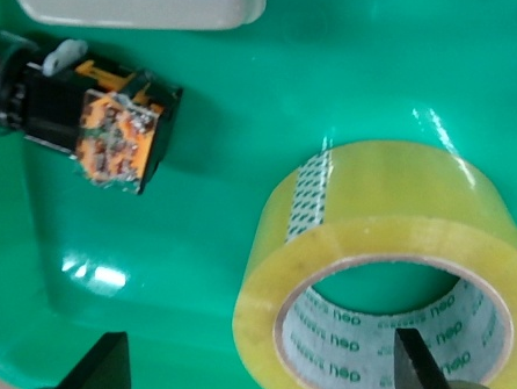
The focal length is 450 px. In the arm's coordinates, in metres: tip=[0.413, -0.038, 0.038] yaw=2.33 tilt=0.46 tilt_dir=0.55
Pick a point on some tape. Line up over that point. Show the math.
Tape: at (392, 269)
Where the gripper would land: (264, 338)
Offset right in the image ~ 0.051 m
Offset up in the image ~ -0.006 m, ignoring height (the point only appears above the landing spot because of the viewpoint)
Image right, in the arm's axes = (cos(yaw), sin(yaw)) = (cos(2.33), sin(2.33)) = (-0.688, 0.725)
Image up, in the arm's axes = (-sin(yaw), cos(yaw)) = (-0.725, -0.688)
Move = offset right * image right + offset up * image up = 0.051 * (-0.688, 0.725) + (-0.006) * (-0.725, -0.688) = (-0.031, 0.041) m
New position = tip + move = (0.413, -0.038) + (-0.031, 0.041) = (0.382, 0.003) m
Distance to move = sqrt((-0.031)**2 + 0.041**2) = 0.051 m
Lined up already (within 0.02 m)? 0.051 >= 0.02, so no
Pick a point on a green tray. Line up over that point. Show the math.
Green tray: at (254, 105)
Where the gripper would land: (264, 338)
Offset right in the image ~ -0.007 m
Offset up in the image ~ 0.073 m
Image right, in the arm's axes = (cos(yaw), sin(yaw)) = (cos(2.33), sin(2.33)) = (-0.688, 0.725)
Image up, in the arm's axes = (-sin(yaw), cos(yaw)) = (-0.725, -0.688)
Move = offset right * image right + offset up * image up = -0.007 * (-0.688, 0.725) + 0.073 * (-0.725, -0.688) = (-0.048, -0.055) m
New position = tip + move = (0.413, -0.038) + (-0.048, -0.055) = (0.365, -0.093) m
Distance to move = sqrt((-0.048)**2 + (-0.055)**2) = 0.073 m
Lined up already (within 0.02 m)? 0.073 >= 0.02, so no
